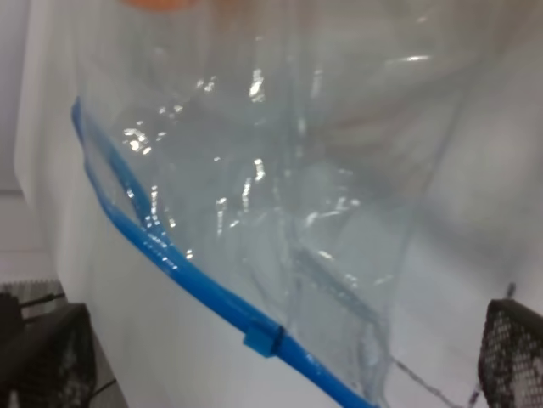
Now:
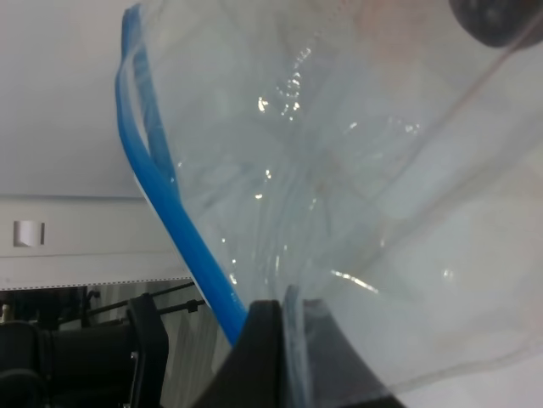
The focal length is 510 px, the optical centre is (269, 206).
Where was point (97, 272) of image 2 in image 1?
out of view
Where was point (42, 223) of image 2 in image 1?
out of view
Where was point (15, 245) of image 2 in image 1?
out of view
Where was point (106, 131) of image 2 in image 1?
out of view
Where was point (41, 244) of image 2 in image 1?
out of view
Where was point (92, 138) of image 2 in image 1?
out of view
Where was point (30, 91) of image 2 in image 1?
out of view
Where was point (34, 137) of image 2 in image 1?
out of view
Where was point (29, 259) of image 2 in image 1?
out of view
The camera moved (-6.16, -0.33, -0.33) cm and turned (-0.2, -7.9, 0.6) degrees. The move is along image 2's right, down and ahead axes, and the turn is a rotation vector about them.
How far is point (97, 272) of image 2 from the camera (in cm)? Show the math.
In image 1: out of view, so can't triangulate
Depth by eye ≈ 148.2 cm
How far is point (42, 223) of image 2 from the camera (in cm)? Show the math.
In image 1: out of view, so can't triangulate
Depth by eye ≈ 138.2 cm
